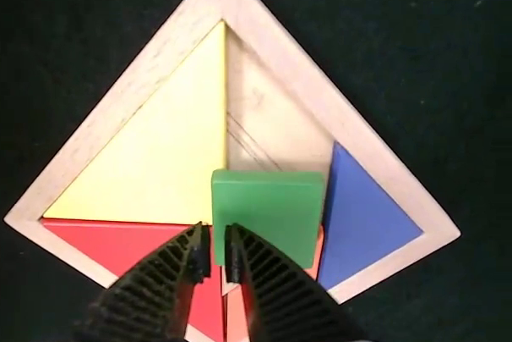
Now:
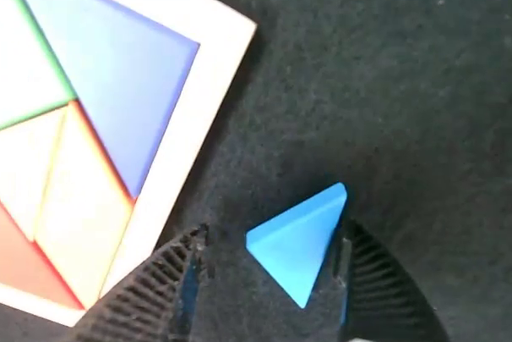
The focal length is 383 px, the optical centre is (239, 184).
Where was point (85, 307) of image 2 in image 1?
[227, 340]
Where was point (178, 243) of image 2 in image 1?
on the gripper
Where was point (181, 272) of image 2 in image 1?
on the gripper
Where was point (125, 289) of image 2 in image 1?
on the gripper
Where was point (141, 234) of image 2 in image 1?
hidden
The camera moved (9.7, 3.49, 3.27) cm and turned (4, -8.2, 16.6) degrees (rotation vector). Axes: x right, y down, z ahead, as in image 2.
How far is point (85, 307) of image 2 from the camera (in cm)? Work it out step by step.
Match in image 1: (227, 340)
Lens distortion: small
With the camera's turn undone = (227, 340) rotated by (-4, 8.2, -16.6) degrees = (333, 363)
Parallax in x = 333 − 85 = 248 px
Pixels from centre = 333 − 239 = 94 px
Depth = (focal length × move right − pixels from centre × move ahead) ÷ parallax = (383 × 9.7 − 94 × 3.27) ÷ 248 = (3715.1 − 307.38) ÷ 248 = 3407.72 ÷ 248 = 13.7 cm
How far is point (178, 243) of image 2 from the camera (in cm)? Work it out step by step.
Match in image 1: it moves with the camera, so can't triangulate
Depth by eye ≈ 11.7 cm
